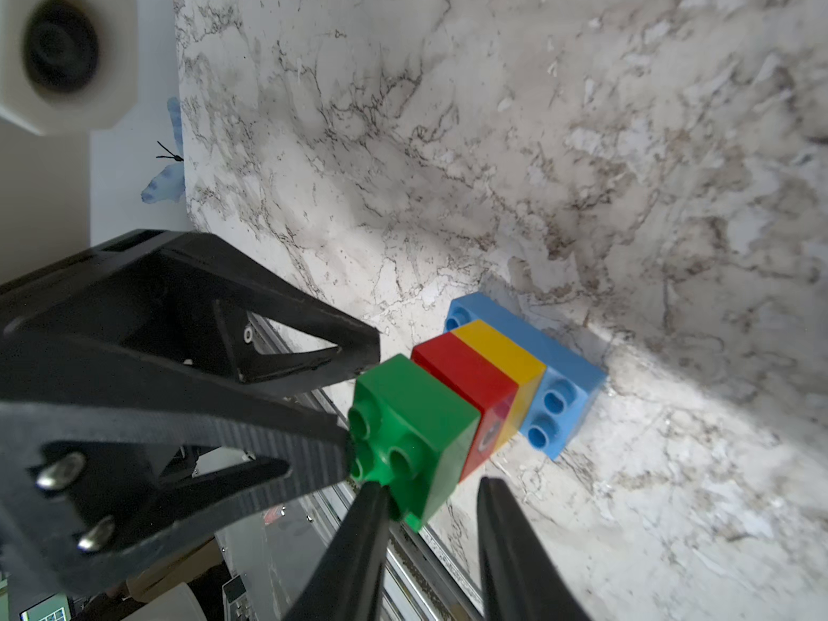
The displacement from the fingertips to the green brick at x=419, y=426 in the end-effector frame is 0.2cm to the left, 1.9cm up and 0.7cm forward.
